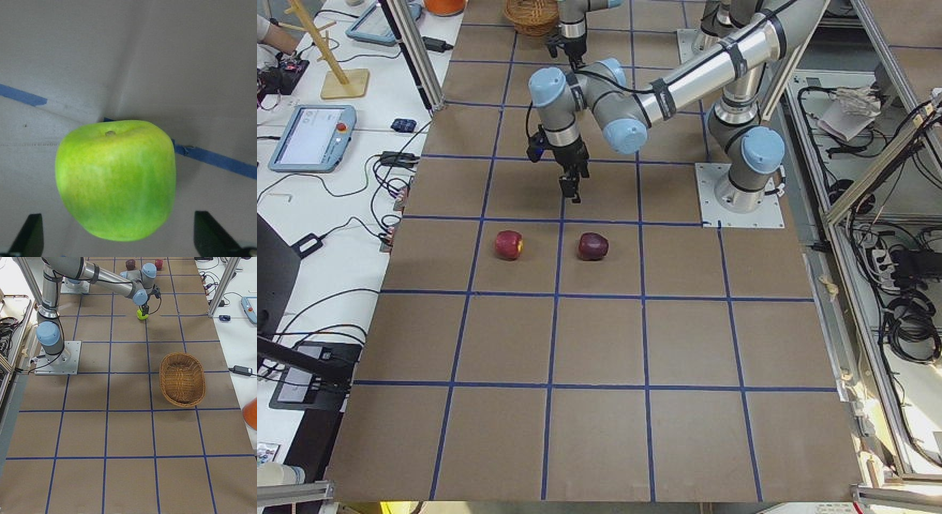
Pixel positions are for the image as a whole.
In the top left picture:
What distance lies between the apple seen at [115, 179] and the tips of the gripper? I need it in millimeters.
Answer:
36 mm
